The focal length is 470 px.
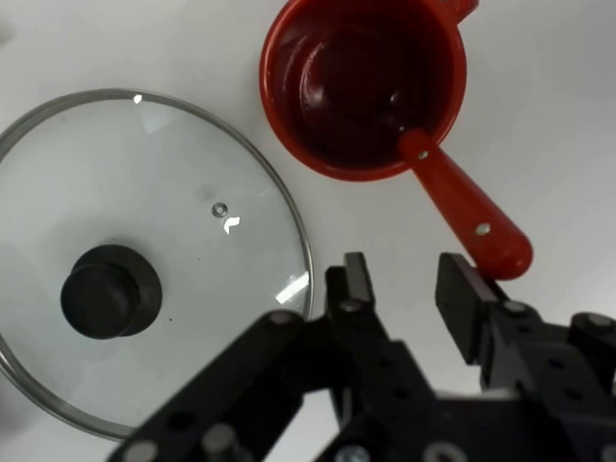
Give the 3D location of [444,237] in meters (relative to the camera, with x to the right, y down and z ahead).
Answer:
(0.088, 0.004, 0.301)

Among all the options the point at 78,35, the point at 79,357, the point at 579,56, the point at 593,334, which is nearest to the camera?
the point at 593,334

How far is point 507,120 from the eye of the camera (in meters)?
0.283

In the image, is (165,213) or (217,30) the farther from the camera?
(165,213)

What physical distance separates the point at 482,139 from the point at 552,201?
0.058 metres

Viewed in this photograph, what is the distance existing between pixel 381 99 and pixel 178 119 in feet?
0.430

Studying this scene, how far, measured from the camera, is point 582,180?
0.934 feet

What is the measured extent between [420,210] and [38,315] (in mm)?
282

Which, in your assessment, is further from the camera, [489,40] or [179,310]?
[179,310]

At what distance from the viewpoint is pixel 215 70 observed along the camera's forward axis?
0.975 ft

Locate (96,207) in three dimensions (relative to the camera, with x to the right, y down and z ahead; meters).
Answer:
(-0.144, -0.016, 0.323)

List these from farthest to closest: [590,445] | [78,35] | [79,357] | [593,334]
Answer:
[79,357] → [78,35] → [593,334] → [590,445]

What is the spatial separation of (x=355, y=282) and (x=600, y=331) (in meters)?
0.065

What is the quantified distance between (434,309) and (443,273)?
151mm

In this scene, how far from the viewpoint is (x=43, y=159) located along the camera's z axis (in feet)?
1.053

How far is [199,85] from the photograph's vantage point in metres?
0.300

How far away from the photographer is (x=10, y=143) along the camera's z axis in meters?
0.322

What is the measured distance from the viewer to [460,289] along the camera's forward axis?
15.1 cm

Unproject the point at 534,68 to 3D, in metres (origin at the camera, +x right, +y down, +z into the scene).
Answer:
(0.134, -0.096, 0.276)

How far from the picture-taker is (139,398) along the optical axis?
1.145 feet

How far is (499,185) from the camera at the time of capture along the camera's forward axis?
29.1 centimetres

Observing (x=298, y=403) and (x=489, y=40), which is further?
(x=489, y=40)

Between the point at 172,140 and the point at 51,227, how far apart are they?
109 millimetres
